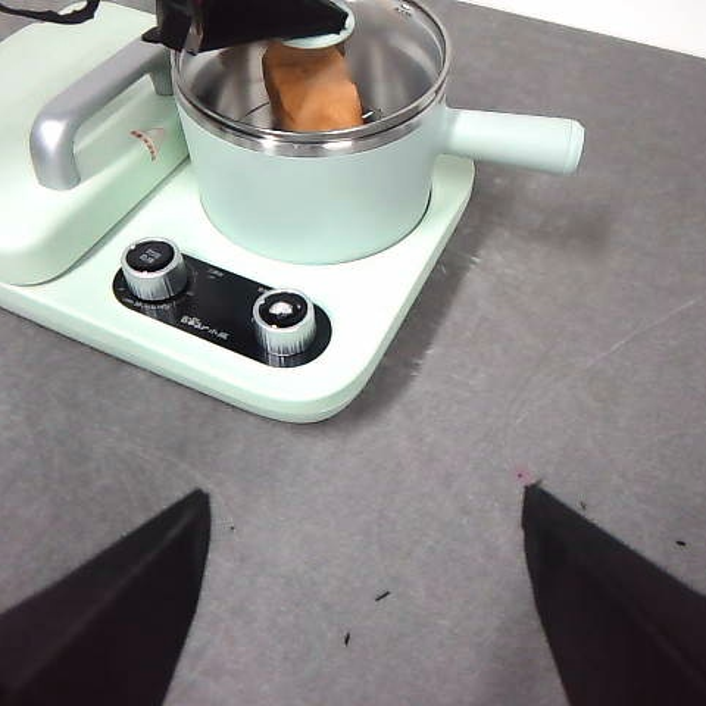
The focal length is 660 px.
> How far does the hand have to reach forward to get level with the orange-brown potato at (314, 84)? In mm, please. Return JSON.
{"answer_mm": 301}
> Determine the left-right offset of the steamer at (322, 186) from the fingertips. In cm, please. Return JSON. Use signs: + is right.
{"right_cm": -2.2}
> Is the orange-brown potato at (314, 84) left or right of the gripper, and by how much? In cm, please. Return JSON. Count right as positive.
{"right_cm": -2.8}
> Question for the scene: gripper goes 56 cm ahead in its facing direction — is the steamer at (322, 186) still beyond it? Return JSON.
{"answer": false}
